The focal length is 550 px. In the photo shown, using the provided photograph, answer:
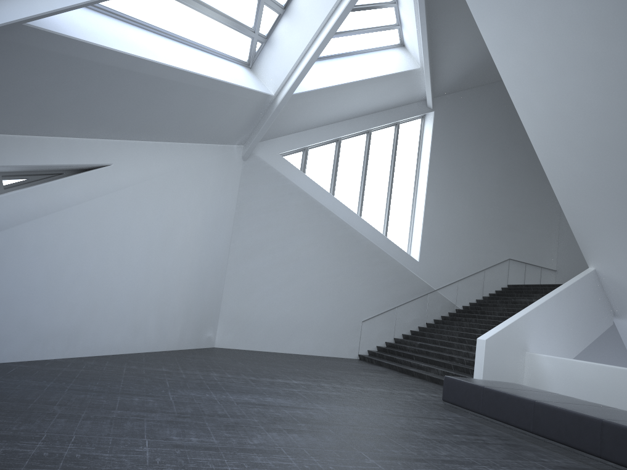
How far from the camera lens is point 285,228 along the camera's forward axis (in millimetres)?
17133

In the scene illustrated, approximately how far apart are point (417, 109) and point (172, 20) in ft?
38.8

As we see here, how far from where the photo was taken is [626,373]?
10534 mm

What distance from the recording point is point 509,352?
12800mm

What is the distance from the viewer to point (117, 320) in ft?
36.0

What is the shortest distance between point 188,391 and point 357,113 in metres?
13.0

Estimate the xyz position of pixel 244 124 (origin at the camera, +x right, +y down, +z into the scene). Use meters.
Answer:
(-1.89, -3.02, 14.99)

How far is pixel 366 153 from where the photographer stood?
19738 millimetres

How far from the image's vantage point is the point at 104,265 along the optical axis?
10399 millimetres

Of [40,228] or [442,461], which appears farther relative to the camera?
[40,228]

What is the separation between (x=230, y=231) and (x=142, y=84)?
6.75 m

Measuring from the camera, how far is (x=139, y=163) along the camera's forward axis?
11.4 metres

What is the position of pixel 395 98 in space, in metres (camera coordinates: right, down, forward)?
(2.88, -4.80, 19.20)

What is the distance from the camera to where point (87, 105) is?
915 centimetres

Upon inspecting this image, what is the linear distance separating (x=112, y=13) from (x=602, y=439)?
963cm

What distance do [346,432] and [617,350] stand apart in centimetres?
1860

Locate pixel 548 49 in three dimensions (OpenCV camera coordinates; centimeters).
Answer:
(482, -380, 1121)

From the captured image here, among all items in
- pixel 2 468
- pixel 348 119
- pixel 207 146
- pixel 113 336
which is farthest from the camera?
pixel 348 119

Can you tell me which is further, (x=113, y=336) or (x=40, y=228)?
(x=113, y=336)

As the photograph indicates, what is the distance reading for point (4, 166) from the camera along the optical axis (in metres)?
8.20

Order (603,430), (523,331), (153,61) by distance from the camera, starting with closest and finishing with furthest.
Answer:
(603,430), (153,61), (523,331)

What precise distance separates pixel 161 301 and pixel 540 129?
998 centimetres

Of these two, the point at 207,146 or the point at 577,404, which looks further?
the point at 207,146
